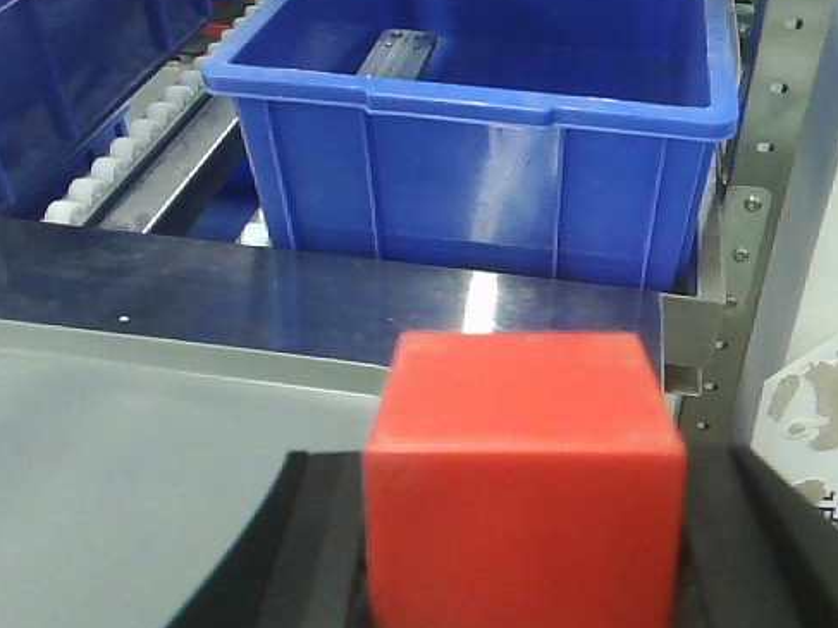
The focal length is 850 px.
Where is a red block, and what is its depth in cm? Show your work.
Location: (525, 455)
Opposite edges: (367, 519), (678, 519)
Apparent size = 678 - 367 = 311 px
True size ≈ 3.2 cm
Depth = focal length · true size / apparent size = 850 · 3.2 / 311 = 8.7 cm
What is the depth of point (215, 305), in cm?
56.8
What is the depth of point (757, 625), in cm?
7.9
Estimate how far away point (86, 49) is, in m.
0.764
